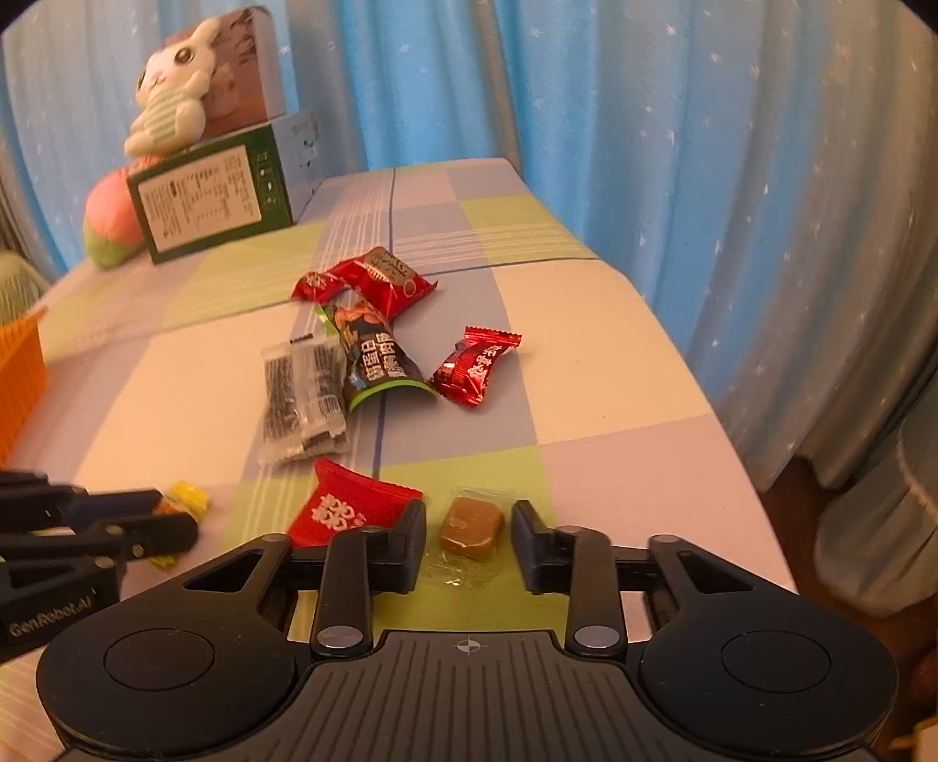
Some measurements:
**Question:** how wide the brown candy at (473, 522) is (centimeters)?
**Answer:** approximately 2.2cm

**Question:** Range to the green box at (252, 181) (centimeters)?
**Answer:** approximately 40.1cm

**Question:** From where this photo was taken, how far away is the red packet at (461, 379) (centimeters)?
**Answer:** approximately 22.4cm

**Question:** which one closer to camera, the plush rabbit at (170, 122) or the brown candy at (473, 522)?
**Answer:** the brown candy

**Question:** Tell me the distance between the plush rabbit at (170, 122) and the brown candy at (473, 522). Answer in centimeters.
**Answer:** approximately 54.2cm

